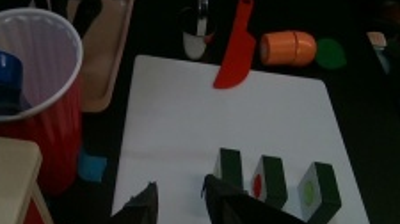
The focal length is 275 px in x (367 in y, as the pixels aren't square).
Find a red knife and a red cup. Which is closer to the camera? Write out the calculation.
Red knife: pixel (233, 43), depth ~ 40.5 cm
Red cup: pixel (52, 139), depth ~ 21.2 cm
Comparison: 21.2 < 40.5
Closer: red cup
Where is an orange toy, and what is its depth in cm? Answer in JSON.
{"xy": [287, 45], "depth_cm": 37.2}
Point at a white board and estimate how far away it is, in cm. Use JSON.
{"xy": [215, 114], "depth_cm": 33.8}
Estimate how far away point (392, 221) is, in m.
0.288
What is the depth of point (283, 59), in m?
0.379
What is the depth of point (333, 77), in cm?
39.5
